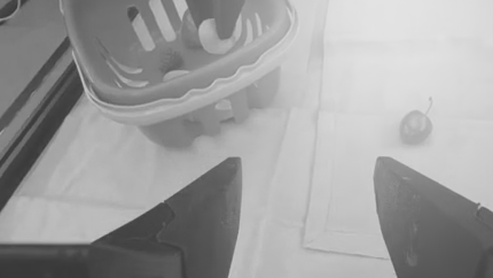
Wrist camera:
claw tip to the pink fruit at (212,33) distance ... 23.2 centimeters
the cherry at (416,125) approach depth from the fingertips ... 16.3 centimeters
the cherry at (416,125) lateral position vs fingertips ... Right 9.4 centimeters
